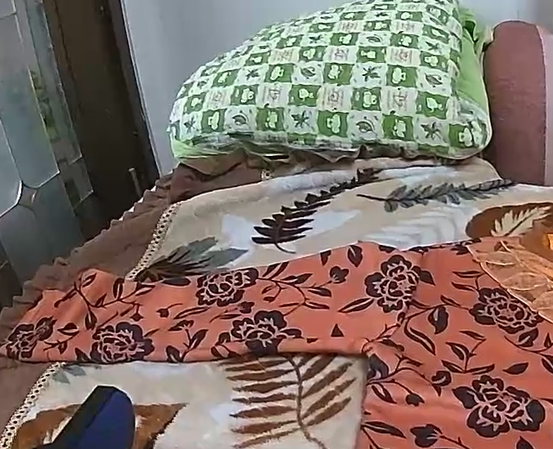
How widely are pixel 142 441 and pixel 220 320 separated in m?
0.161

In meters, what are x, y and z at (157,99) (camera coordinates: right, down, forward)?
(-0.329, -0.339, 1.316)

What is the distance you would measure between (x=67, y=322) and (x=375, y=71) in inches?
21.61

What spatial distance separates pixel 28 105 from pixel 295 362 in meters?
0.843

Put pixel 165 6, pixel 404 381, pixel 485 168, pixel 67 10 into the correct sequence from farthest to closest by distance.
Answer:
pixel 165 6, pixel 67 10, pixel 485 168, pixel 404 381

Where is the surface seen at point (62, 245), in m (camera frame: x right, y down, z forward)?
(-0.506, 0.044, 1.109)

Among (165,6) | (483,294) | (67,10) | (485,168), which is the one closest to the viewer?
(483,294)

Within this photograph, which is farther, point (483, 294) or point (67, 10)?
point (67, 10)

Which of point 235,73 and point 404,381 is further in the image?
point 235,73

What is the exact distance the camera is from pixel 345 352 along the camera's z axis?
44.3 centimetres

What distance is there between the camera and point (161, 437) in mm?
396

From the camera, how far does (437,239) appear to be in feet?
1.974

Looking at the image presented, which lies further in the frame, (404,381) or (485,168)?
(485,168)

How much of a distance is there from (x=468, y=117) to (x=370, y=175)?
0.562ft

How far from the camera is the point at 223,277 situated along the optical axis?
1.915 ft

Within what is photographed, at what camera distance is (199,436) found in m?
0.394

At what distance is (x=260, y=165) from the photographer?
738mm

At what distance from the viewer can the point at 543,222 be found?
0.604 meters

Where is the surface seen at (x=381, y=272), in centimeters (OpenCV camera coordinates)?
(11.3, 5.1, 53.1)

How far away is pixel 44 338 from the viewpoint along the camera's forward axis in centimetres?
51.0

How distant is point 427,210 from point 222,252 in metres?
0.279

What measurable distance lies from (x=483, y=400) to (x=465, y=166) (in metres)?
0.451

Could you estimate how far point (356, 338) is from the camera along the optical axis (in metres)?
0.444
